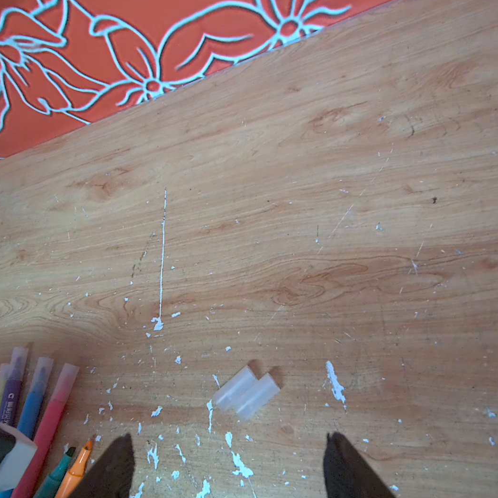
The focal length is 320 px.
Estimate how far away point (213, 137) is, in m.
0.413
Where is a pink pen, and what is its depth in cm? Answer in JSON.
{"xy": [51, 417], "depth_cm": 31.3}
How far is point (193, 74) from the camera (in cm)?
51.4
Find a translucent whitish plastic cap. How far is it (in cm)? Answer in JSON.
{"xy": [244, 393], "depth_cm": 24.7}
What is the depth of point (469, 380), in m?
0.203
